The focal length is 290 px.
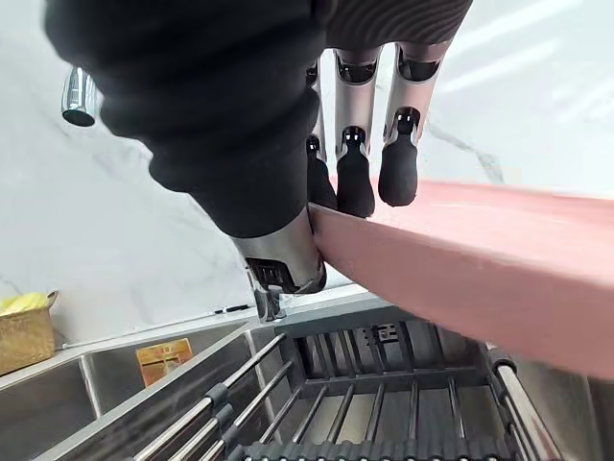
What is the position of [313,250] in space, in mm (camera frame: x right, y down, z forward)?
(5, 3, 107)

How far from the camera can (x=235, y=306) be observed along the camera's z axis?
54.7 cm

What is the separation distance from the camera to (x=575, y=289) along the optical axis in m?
0.051

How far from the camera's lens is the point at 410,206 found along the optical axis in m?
0.227

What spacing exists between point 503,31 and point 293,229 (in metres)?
0.507

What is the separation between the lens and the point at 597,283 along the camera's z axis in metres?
0.050

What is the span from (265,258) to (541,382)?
0.795ft

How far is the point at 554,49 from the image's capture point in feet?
1.250

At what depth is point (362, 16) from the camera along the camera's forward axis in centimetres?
7.0

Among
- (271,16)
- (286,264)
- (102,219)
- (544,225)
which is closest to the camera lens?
(271,16)

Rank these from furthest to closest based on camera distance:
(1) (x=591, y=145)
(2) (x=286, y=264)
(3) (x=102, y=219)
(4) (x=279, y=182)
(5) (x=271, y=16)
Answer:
(3) (x=102, y=219)
(1) (x=591, y=145)
(2) (x=286, y=264)
(4) (x=279, y=182)
(5) (x=271, y=16)

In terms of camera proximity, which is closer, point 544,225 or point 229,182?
point 229,182

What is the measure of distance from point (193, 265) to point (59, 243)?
0.331m

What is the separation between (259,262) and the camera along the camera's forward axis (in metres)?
0.101

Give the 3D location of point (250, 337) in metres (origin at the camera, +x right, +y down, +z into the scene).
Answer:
(-0.068, 0.129, 0.396)

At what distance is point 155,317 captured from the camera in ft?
1.998

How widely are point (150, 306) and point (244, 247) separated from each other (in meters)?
0.610

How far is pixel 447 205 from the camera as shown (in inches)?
8.68

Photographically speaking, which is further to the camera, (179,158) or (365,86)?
(365,86)

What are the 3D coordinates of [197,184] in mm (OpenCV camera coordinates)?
(-23, -13, 64)

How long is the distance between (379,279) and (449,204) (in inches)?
6.78

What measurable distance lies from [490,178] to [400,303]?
40.9cm

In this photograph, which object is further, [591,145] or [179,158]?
[591,145]
